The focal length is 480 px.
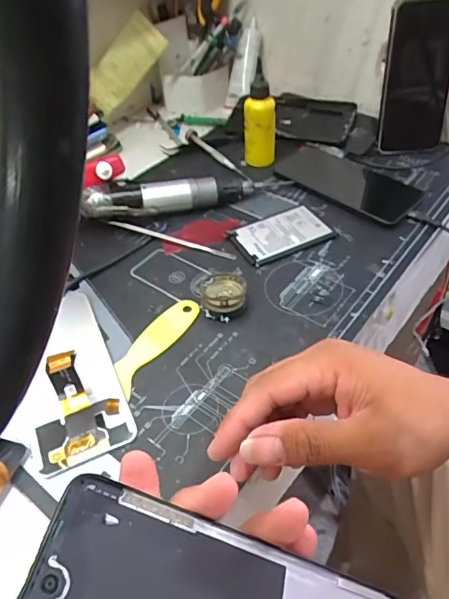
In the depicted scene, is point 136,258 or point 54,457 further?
point 136,258

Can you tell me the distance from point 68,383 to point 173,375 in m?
0.080

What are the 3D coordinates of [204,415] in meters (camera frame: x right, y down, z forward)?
(-0.015, 0.086, 0.351)

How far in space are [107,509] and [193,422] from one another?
6.79 inches

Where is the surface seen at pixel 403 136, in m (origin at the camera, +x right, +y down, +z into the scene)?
(0.289, -0.263, 0.767)

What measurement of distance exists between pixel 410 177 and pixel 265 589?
48.2 centimetres

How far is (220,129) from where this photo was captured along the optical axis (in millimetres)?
626

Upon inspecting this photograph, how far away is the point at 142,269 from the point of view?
459 millimetres

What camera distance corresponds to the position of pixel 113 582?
166mm

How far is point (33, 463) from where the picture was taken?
0.329m

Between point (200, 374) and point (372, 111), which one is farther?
point (372, 111)

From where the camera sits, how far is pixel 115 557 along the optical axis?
6.68 inches

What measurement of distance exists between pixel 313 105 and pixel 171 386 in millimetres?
438

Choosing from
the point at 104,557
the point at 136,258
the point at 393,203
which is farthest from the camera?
the point at 393,203

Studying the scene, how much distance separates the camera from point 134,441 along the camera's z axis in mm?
337

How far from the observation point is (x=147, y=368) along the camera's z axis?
0.380 metres

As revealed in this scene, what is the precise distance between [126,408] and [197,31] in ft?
1.653

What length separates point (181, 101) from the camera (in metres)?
0.670

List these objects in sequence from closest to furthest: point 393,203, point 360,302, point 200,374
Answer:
point 200,374, point 360,302, point 393,203

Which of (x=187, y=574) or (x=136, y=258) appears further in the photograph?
(x=136, y=258)

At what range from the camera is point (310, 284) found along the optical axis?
0.438m

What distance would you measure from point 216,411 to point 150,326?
0.315 ft

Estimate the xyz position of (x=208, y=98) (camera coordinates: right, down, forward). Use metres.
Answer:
(-0.022, -0.277, 0.653)
